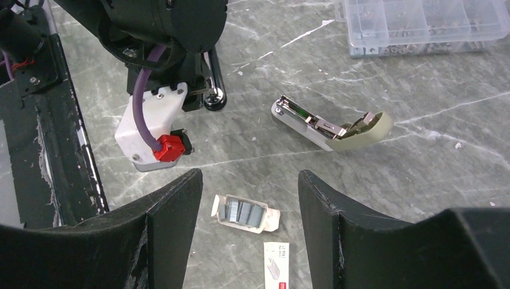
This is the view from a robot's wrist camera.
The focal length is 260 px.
### How far apart sideways are the gripper tips and the pale stapler-like bar located at (356,135), and in what direction, in centimetres? Roughly is fine. Don't use digits.
right by ten centimetres

### Give the depth of the pale stapler-like bar located at (356,135) relative to the camera. Answer in centimetres. Roughly is fine. Don't use digits.
twenty-six centimetres

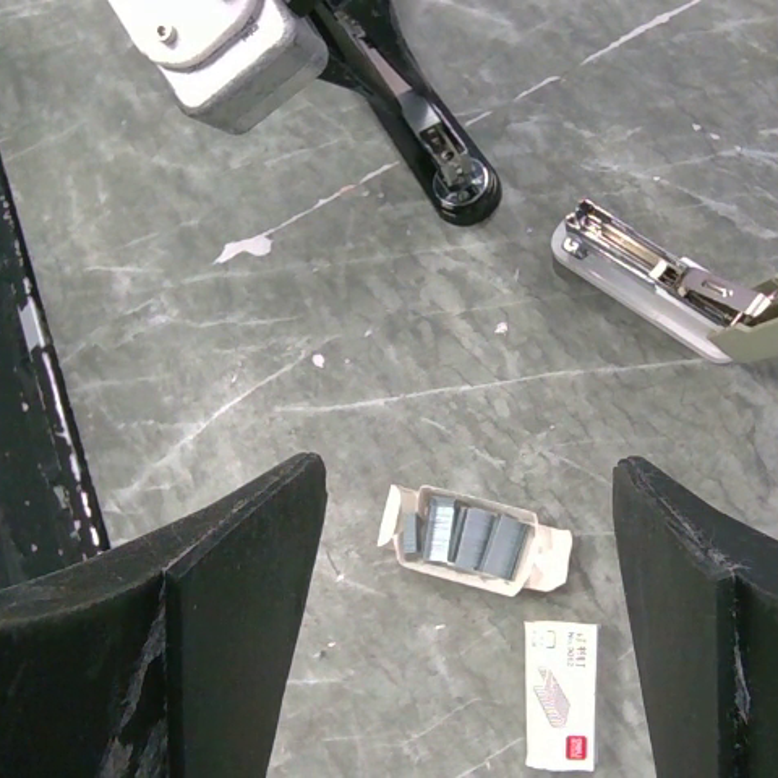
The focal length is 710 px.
### How far apart sideways are the gripper tips and the pale stapler-like bar located at (741,323), and in what direction, in centimetres? Roughly is fine. Don't use digits.
right by ten centimetres

### Give the depth of the pale stapler-like bar located at (741,323) relative to the camera. Answer in centimetres. Roughly is fine. Don't use digits.
twenty-eight centimetres

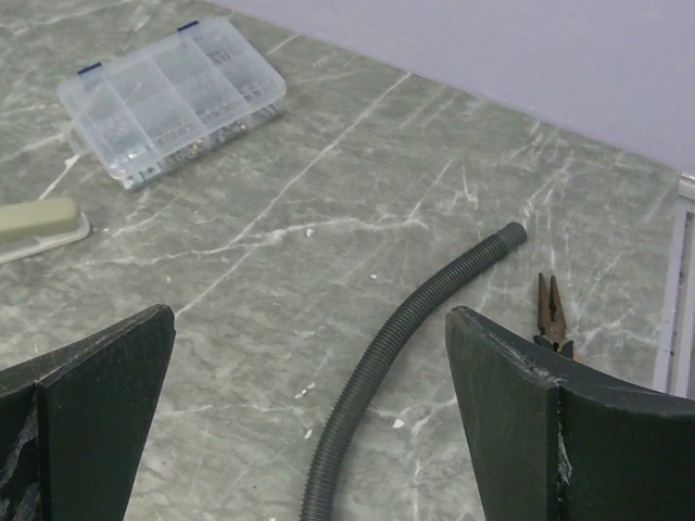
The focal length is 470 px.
### How far apart sideways are the gripper tips and the stapler located at (2,233), and in what direction, in centimetres? Roughly is fine. Don't use digits.
left by twenty-seven centimetres

### Give the depth of the stapler located at (2,233) relative to the camera. Answer in centimetres. Roughly is fine. Don't use digits.
forty centimetres

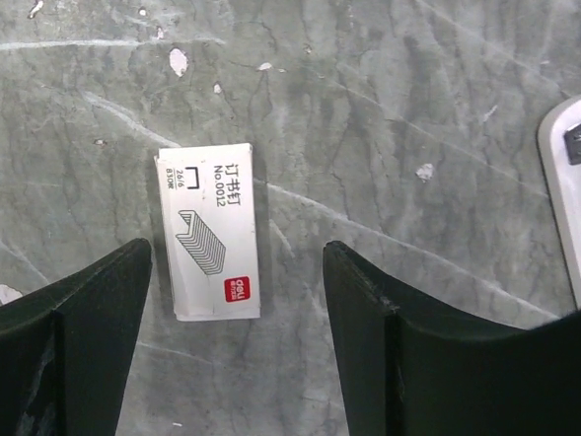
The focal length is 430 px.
### How far apart sideways are the gripper tips and the small white box located at (205,174), and in what direction, in centimetres? Roughly is fine. Don't use digits.
left by one centimetre

### Give the depth of the small white box located at (205,174) relative to the camera. Answer in centimetres. Roughly is fine. Don't use digits.
thirteen centimetres

